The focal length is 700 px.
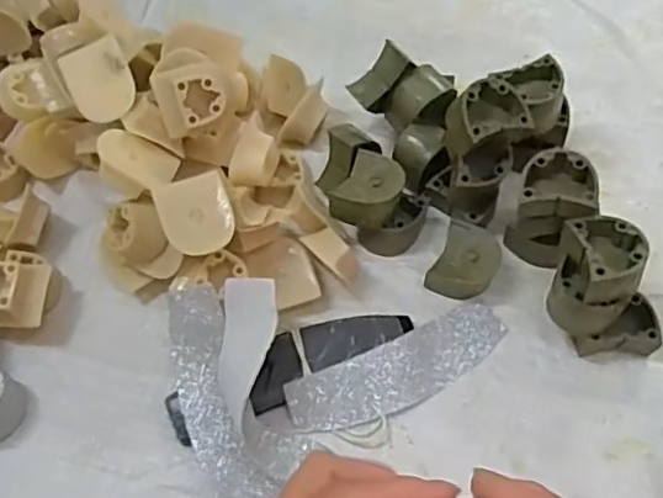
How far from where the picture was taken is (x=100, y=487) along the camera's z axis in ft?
1.33

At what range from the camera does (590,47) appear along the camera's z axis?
1.862ft

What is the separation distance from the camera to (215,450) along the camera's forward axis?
409 mm

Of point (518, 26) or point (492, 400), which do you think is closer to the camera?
point (492, 400)

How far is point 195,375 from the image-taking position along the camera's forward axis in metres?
0.43

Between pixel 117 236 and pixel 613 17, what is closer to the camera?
pixel 117 236

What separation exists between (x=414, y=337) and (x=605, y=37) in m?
0.31

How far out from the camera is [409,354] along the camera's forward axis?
438 mm

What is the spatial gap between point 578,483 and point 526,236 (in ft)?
0.51

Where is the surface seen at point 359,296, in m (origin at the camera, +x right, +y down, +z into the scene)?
(0.019, 0.032, 0.468)

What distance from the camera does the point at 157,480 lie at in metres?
0.41

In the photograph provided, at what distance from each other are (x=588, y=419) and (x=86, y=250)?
0.35 m

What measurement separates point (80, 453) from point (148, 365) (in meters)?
0.06

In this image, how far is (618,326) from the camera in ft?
1.42

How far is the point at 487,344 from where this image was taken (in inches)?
17.57

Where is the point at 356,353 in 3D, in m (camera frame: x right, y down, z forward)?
(0.016, 0.065, 0.435)

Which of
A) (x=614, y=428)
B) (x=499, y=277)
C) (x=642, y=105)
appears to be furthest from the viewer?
(x=642, y=105)

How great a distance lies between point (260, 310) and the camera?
408mm

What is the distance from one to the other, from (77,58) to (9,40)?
0.446ft

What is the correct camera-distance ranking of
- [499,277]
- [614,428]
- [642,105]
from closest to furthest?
[614,428] → [499,277] → [642,105]

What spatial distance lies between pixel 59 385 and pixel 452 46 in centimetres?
38.6

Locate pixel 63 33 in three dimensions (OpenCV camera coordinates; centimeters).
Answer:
(-20.4, -16.4, 53.4)
